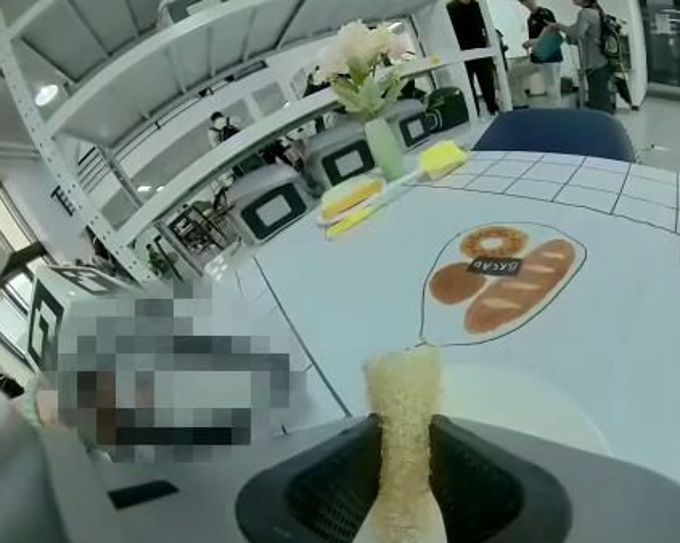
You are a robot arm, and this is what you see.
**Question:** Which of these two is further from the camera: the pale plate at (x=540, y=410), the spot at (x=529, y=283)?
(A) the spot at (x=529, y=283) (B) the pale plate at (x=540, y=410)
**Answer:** A

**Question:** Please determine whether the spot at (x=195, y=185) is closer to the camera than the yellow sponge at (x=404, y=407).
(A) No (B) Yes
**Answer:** A

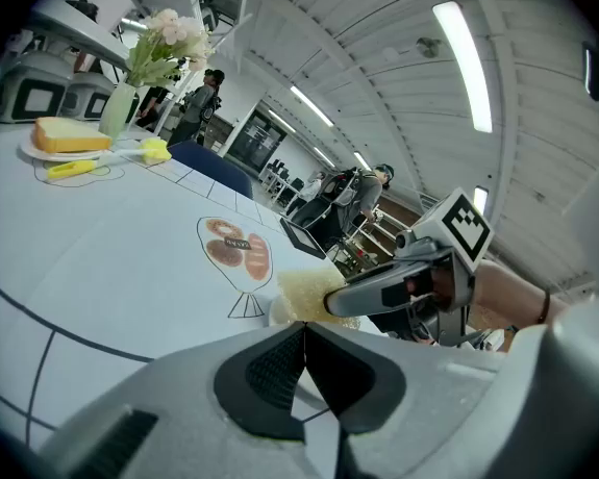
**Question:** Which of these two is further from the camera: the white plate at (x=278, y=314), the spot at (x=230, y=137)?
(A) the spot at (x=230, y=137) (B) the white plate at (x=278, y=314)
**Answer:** A

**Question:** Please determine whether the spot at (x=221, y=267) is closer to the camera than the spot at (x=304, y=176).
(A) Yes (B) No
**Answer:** A

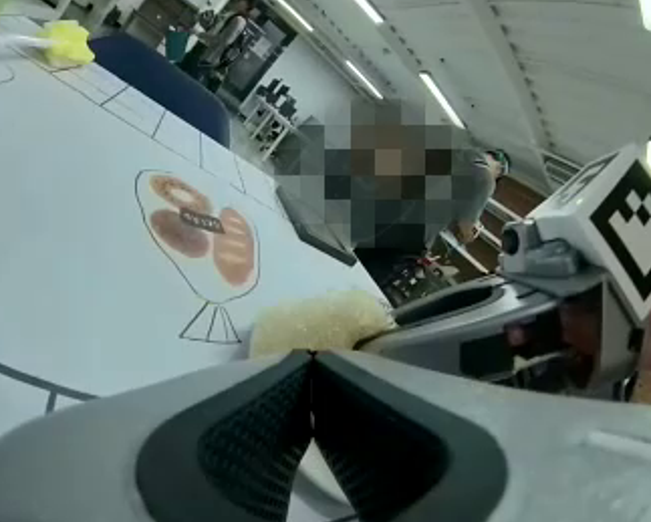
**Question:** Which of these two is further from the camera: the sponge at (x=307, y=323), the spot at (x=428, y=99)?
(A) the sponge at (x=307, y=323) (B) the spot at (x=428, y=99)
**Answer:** B

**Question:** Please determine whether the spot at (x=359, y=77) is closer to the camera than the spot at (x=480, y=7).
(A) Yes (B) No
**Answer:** B

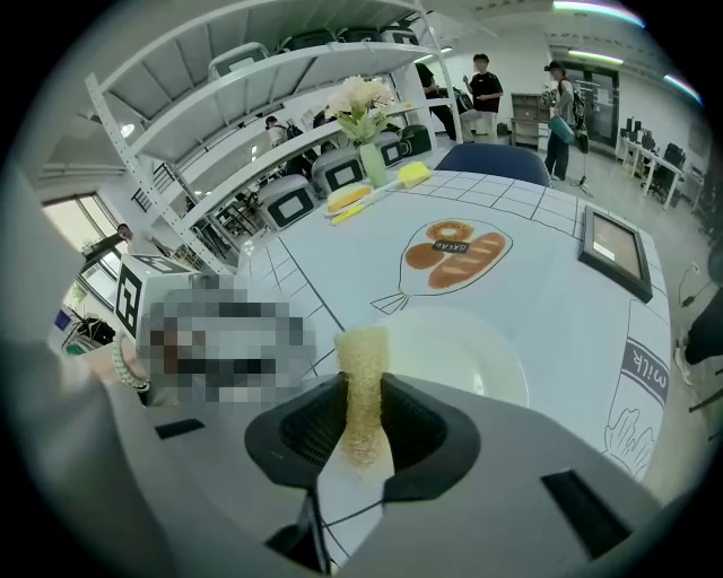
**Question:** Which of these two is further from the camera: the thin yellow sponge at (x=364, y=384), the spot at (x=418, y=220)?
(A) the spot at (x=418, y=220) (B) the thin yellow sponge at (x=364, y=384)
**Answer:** A

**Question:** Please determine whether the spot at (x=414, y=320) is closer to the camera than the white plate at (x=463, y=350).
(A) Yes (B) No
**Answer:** B

